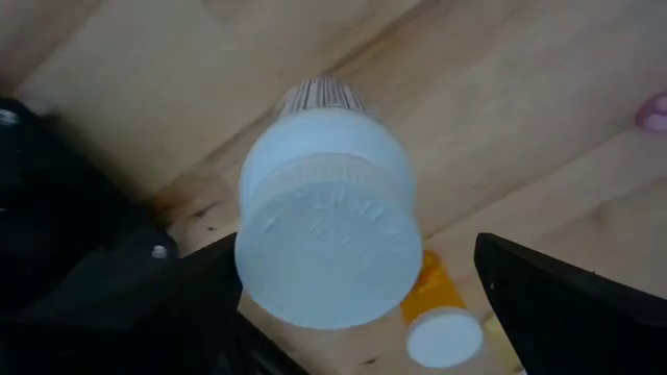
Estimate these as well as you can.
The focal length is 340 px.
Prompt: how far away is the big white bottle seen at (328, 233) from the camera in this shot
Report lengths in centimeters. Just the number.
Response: 8.4

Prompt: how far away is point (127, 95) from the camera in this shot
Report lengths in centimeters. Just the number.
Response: 19.6

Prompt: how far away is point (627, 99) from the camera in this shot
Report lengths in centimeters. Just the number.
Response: 20.4

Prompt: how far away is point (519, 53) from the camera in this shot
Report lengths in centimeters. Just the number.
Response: 19.1

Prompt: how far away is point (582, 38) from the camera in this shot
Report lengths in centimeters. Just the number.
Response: 18.8

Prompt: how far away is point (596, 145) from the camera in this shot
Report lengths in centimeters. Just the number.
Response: 21.7

